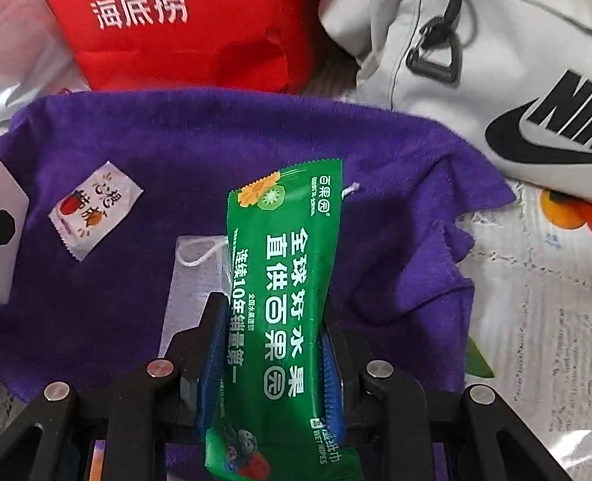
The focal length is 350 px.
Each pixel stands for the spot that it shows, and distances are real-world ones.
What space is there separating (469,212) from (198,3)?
223 mm

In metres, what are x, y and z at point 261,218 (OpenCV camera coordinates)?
(-0.011, -0.007, 0.113)

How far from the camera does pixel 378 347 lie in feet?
0.478

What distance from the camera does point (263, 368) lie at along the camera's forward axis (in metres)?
0.097

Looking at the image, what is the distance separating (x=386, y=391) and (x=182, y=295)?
12.9cm

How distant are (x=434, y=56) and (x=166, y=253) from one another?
194 mm

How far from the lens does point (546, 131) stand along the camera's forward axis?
161 mm

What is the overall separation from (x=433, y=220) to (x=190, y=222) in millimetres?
135

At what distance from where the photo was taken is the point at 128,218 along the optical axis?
199 mm

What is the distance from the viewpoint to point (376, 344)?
0.147 m

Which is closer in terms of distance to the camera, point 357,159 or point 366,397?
point 366,397

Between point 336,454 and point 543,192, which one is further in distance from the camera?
point 543,192

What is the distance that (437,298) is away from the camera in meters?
0.139

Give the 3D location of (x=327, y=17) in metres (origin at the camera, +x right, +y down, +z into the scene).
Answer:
(0.024, -0.151, 0.199)

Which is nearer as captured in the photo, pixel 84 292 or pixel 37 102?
pixel 84 292

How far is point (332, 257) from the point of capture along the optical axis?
0.104 m

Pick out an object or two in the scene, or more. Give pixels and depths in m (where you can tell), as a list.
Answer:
- grey Nike pouch [531, 48]: 0.134 m
- mesh pouch [196, 283]

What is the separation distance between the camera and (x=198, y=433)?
6.4 cm
